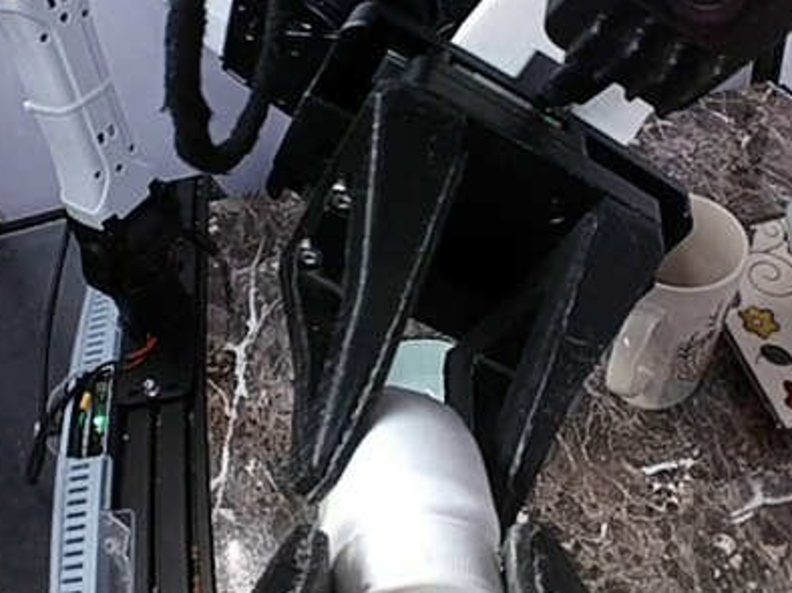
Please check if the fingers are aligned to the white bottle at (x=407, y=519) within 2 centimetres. yep
